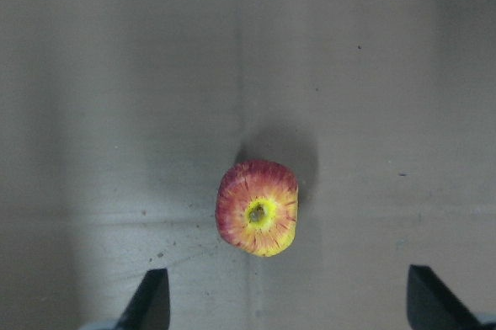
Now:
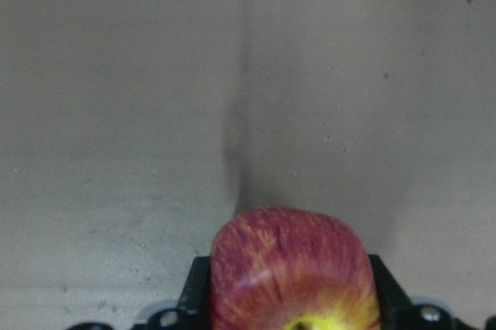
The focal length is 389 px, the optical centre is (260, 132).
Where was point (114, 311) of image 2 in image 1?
[172, 225]
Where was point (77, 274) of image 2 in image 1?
[150, 204]
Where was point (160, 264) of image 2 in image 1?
[197, 197]
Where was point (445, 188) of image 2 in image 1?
[352, 149]
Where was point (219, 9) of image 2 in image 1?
[225, 56]
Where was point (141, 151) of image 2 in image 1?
[185, 134]
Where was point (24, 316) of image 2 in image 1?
[121, 230]
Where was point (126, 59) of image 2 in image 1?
[176, 85]
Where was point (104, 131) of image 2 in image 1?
[164, 124]
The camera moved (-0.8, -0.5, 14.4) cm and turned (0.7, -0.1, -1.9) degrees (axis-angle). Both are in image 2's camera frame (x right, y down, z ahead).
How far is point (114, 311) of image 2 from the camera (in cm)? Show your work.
In image 1: (172, 225)
Lens distortion: small
Corrected for the turn = (172, 225) rotated by (-0.7, 0.1, 1.9) degrees = (169, 227)
Disparity in y = 227 − 311 = -84 px
Pixels from centre = 227 − 132 = 95 px
Depth = (focal length × move down − pixels from centre × move ahead) / disparity = (389 × (-0.5) − 95 × 14.4) / (-84) = (-194.5 − 1368) / (-84) = -1562.5 / (-84) = 18.6 cm
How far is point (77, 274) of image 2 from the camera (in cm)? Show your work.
In image 1: (150, 204)
Lens distortion: small
Corrected for the turn = (150, 204) rotated by (-0.7, 0.1, 1.9) degrees = (148, 205)
Disparity in x = 148 − 77 = 71 px
Pixels from centre = 148 − 260 = -112 px
Depth = (focal length × move right − pixels from centre × move ahead) / disparity = (389 × (-0.8) − (-112) × 14.4) / 71 = (-311.2 − (-1612.8)) / 71 = 1301.6 / 71 = 18.3 cm
